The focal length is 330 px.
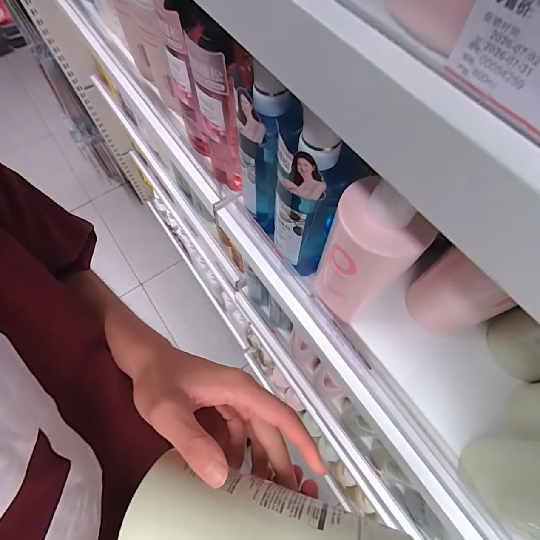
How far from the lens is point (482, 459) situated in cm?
32.2

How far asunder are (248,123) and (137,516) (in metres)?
0.314

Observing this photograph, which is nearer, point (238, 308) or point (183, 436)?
point (183, 436)

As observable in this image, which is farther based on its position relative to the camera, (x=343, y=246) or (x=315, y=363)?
(x=315, y=363)

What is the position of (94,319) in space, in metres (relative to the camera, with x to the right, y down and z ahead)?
(-0.150, 0.042, 0.282)

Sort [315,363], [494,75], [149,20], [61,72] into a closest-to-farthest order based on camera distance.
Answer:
[494,75]
[149,20]
[315,363]
[61,72]

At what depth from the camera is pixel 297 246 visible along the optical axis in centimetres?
36.4

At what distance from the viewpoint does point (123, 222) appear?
1.701 metres

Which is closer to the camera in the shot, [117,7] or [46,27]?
[117,7]

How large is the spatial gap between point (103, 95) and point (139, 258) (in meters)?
0.818

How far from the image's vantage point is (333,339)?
38.8 cm

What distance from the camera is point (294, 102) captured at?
284mm

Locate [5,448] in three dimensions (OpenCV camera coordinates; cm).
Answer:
(-15.0, 10.1, 18.7)

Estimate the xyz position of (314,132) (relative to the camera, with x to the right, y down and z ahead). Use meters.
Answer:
(0.034, -0.106, 0.254)

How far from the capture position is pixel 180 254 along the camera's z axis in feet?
5.023

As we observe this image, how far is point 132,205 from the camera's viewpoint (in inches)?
67.21

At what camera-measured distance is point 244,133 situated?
1.035 ft

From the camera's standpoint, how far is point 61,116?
1311 millimetres

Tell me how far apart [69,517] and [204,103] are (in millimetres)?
396

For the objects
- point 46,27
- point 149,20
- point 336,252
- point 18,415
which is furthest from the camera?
point 46,27

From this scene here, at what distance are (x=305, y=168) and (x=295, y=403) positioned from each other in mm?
930

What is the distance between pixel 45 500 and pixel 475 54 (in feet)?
1.039

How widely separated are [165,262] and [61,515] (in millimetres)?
1444
